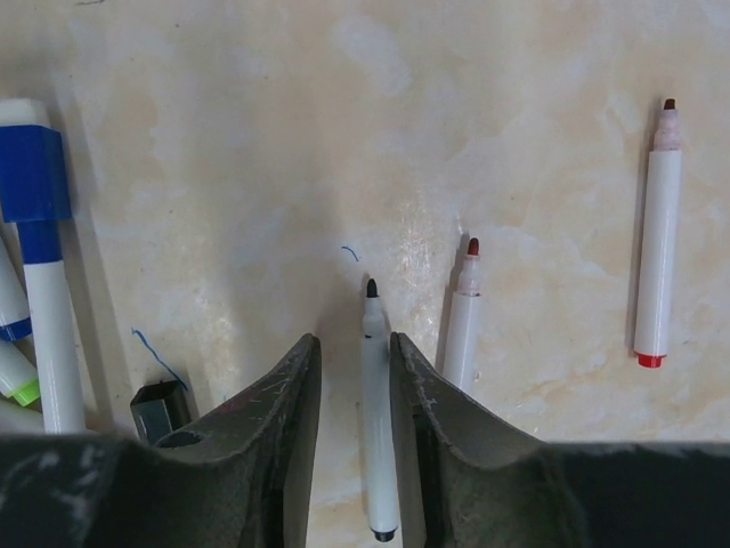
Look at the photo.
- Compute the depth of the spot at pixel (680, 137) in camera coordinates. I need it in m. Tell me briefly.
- Approximately 0.16m.
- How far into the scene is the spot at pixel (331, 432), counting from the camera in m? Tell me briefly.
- About 0.16m.
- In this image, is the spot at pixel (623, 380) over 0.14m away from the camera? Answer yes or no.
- Yes.
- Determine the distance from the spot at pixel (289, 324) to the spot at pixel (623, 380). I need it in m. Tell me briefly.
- Around 0.12m.
